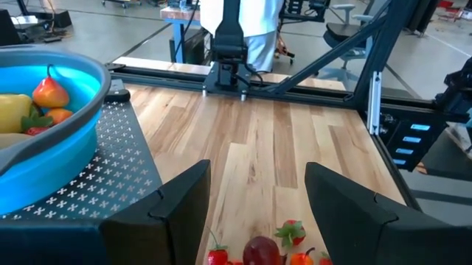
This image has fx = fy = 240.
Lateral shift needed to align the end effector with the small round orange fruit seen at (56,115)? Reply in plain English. The horizontal offset in the image from the tool tip to the small round orange fruit seen at (56,115) is 21.0 cm to the left.
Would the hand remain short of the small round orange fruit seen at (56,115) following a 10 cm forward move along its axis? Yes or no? Yes.
